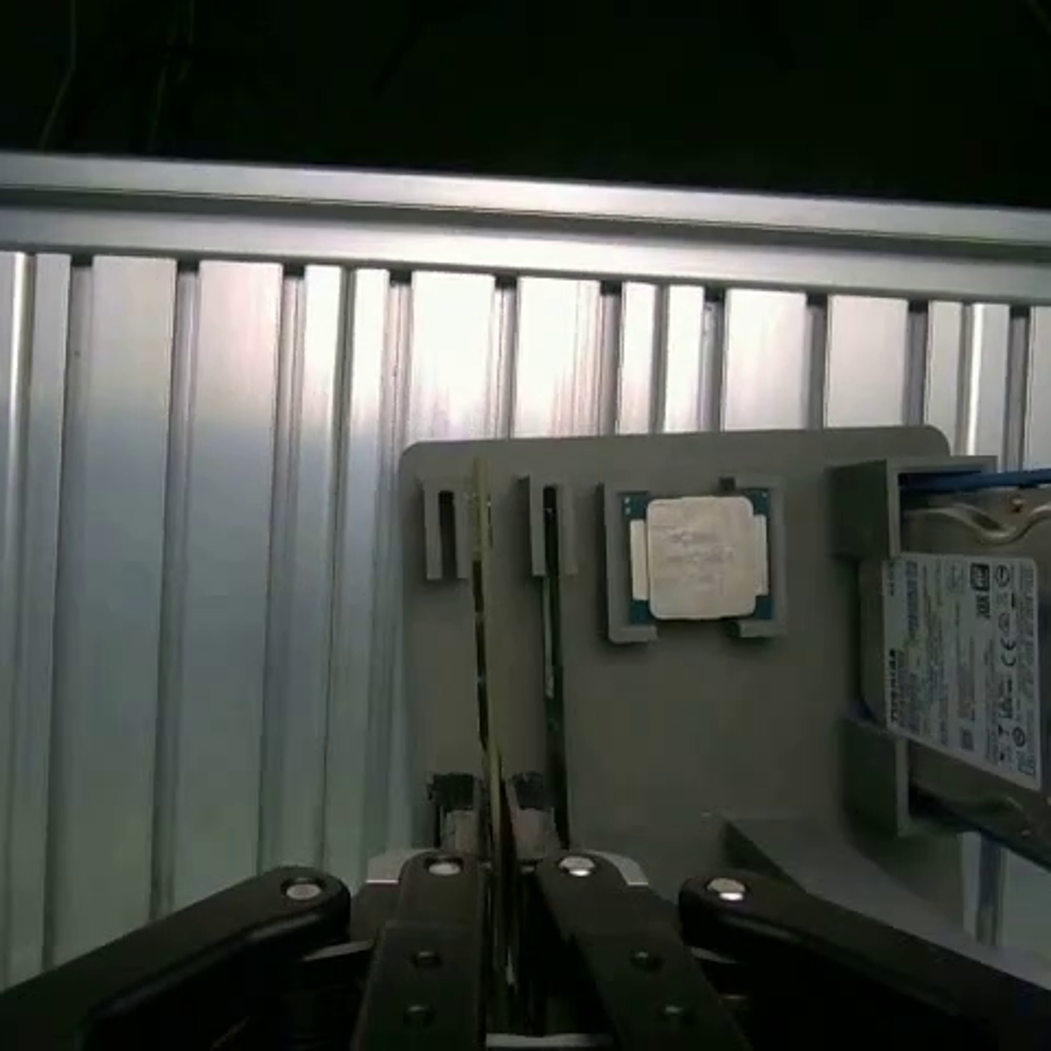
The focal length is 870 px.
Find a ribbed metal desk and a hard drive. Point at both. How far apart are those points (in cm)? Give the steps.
Ribbed metal desk: pixel (134, 616), depth ≈ 31.9 cm
Hard drive: pixel (964, 660), depth ≈ 25.3 cm
Offset across the image ≈ 26.8 cm
Depth offset = 31.9 − 25.3 = 6.6 cm
Total distance = √(offset across the image² + depth offset²) = √(26.8² + 6.6²) = 27.6 cm
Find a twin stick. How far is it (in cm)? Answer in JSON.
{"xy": [548, 603], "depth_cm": 31.0}
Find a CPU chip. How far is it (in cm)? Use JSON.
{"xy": [699, 559], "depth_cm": 30.5}
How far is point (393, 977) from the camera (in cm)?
8.0
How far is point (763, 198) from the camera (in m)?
0.326
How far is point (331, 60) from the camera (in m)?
1.099
